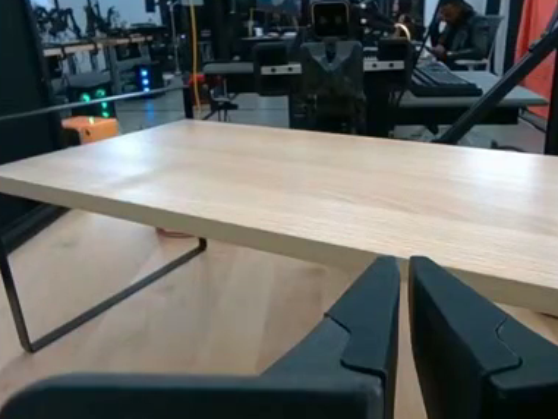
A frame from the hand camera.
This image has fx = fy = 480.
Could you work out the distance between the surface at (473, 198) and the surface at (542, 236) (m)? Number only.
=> 0.053
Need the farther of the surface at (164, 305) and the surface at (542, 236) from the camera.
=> surface at (164, 305)
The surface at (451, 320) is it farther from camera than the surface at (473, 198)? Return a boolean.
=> False
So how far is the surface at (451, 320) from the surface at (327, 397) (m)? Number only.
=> 0.043
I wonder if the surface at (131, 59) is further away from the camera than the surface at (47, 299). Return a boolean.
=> True
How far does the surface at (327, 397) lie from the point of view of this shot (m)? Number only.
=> 0.035
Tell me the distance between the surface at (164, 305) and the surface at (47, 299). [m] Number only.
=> 0.116
